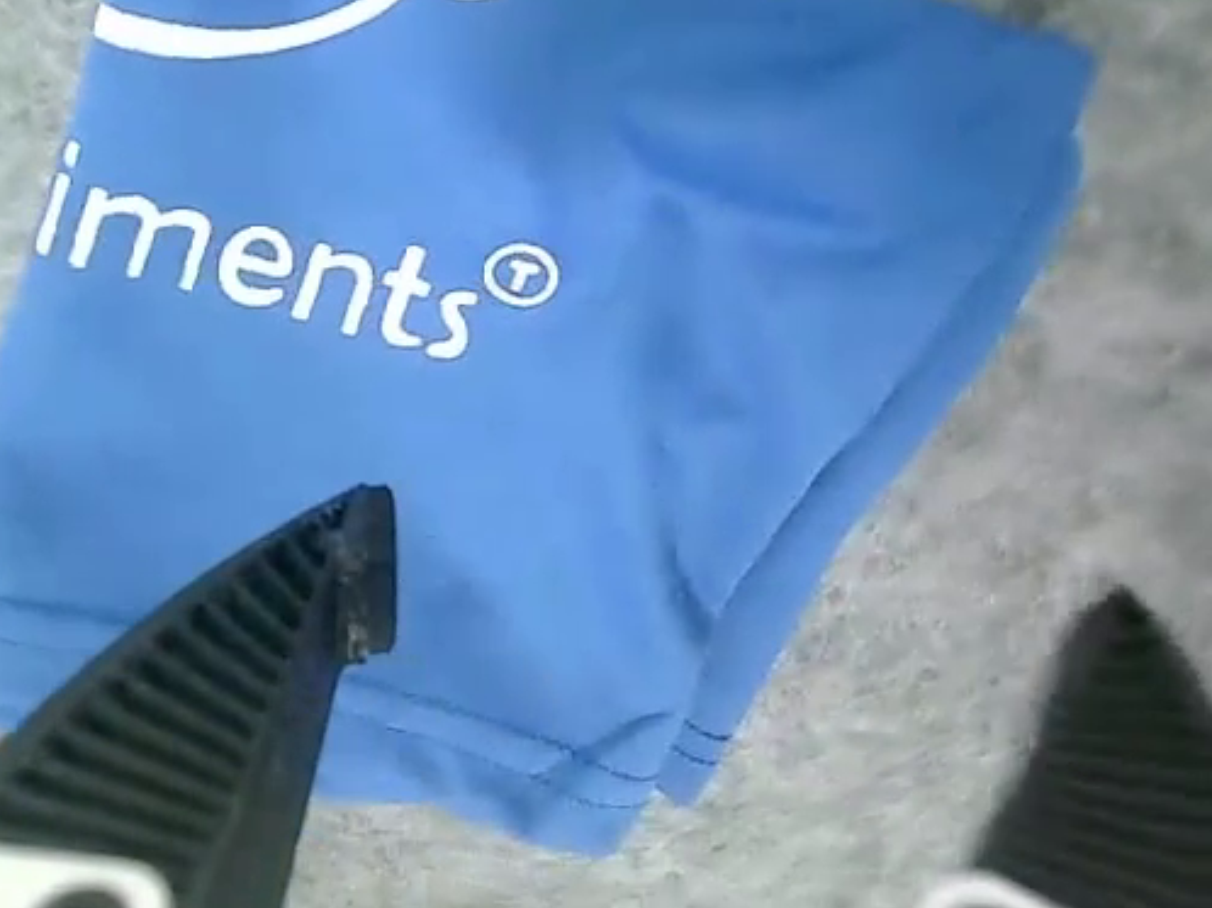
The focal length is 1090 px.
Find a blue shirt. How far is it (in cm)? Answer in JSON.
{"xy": [643, 247], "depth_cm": 17.9}
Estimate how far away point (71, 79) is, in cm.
19.3
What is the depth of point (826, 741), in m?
0.222
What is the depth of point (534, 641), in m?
0.217
